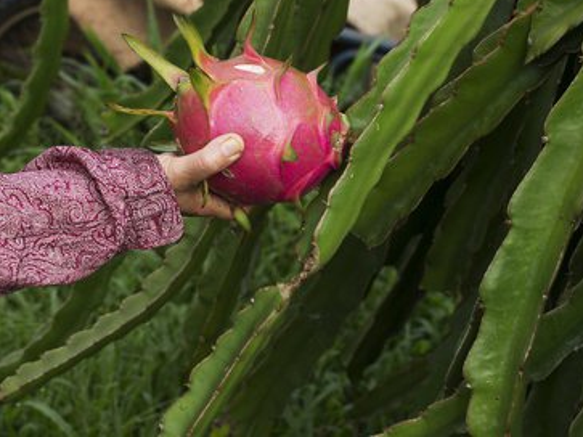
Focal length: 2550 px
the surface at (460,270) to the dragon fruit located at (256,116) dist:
0.7 m
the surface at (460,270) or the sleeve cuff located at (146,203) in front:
the sleeve cuff located at (146,203)
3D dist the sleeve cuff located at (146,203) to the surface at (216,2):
0.5 m
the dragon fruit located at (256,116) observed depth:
2.0 m
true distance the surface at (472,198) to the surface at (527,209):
0.5 m
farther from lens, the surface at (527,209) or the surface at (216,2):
the surface at (216,2)
